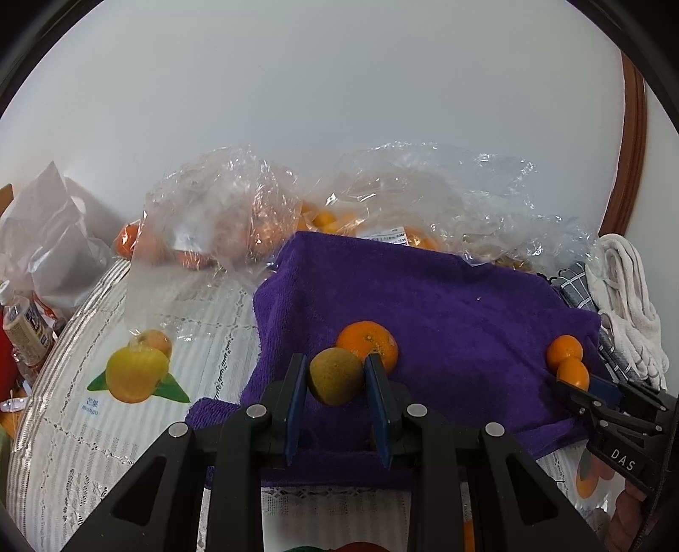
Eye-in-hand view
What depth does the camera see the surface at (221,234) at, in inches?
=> 9.2 inches from the camera.
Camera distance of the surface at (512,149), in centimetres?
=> I'd say 29.8 centimetres.
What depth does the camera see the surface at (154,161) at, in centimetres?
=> Roughly 27.9 centimetres from the viewpoint.
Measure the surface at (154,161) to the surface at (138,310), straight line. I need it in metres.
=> Just about 0.250 metres.
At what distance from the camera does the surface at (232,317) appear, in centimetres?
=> 20.1 centimetres or so.
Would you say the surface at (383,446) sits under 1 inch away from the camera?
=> no
